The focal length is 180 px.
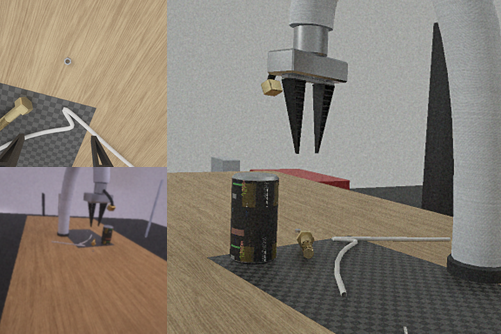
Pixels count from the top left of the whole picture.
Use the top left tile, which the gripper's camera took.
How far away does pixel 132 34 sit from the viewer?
9.64 inches

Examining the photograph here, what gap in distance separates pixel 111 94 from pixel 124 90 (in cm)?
2.1

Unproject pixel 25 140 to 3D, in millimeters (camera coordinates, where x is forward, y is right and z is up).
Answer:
(322, -107, -106)

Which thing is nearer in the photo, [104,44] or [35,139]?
[104,44]

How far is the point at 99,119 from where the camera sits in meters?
0.305

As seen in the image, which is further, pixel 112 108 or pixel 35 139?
pixel 35 139

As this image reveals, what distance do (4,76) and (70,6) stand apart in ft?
0.468

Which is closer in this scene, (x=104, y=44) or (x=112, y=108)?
(x=104, y=44)

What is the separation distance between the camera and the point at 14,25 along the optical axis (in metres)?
0.234

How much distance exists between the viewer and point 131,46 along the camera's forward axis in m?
0.252

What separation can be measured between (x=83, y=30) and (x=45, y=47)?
60mm

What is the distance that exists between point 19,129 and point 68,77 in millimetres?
137

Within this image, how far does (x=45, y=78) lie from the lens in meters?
0.268

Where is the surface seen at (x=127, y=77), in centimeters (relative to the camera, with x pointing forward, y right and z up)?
(27.2, 6.6, 0.9)

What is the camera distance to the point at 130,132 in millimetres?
319

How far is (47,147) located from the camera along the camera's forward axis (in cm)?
33.0

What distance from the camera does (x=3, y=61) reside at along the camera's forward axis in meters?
0.255
